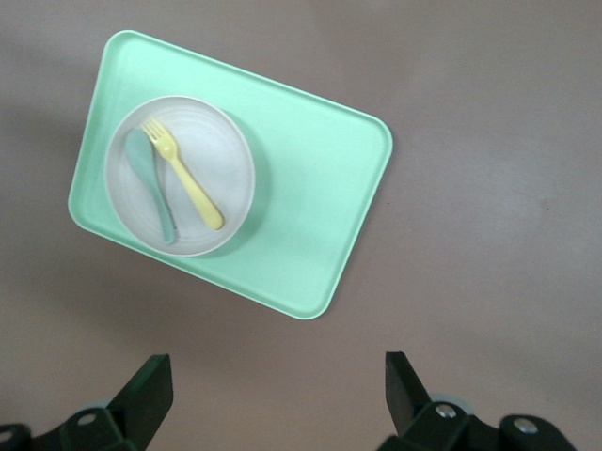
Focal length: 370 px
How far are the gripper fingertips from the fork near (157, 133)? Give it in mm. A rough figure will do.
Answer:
385
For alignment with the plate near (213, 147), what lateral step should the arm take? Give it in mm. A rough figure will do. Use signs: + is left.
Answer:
+99
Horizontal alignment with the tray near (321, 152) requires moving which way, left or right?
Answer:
right
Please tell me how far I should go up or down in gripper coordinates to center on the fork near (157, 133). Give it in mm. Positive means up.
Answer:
+142
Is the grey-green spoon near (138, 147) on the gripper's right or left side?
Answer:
left
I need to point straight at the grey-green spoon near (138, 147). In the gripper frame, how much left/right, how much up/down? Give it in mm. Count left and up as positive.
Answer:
+190, +124
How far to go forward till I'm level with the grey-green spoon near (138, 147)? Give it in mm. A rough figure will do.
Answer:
302
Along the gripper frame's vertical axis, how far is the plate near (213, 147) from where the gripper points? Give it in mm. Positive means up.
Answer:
+124
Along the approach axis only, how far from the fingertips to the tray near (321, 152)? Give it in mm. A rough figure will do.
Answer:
295
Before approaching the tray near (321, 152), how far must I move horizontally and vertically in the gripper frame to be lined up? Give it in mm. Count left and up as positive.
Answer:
-35, +117
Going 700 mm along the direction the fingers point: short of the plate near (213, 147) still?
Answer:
Nope
